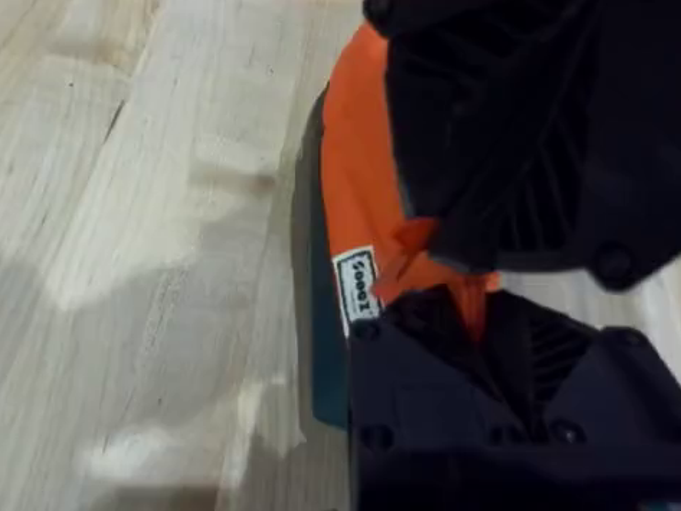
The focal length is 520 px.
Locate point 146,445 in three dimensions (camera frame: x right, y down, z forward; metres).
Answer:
(-0.079, 0.078, 0.213)

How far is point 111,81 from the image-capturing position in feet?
0.95

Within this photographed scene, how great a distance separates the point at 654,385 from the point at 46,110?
0.943 feet

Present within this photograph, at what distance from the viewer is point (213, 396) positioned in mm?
230

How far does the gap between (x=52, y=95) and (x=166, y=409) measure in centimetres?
17.5

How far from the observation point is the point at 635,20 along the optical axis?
10.1 cm

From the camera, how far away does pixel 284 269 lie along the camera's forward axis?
27.1cm

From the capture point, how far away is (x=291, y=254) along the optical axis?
27.7 cm

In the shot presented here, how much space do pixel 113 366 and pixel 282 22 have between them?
0.25m

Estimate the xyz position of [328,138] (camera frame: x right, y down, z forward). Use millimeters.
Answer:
(-5, -48, 215)

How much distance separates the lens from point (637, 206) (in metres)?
0.11

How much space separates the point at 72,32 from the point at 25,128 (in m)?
0.07

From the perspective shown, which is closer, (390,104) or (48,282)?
(390,104)

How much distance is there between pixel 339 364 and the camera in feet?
0.75

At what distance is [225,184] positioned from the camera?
0.28m

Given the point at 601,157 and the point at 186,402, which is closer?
the point at 601,157

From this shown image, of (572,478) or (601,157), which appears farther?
(601,157)

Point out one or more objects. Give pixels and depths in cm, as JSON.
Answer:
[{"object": "small white label", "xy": [359, 288], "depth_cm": 18.3}]
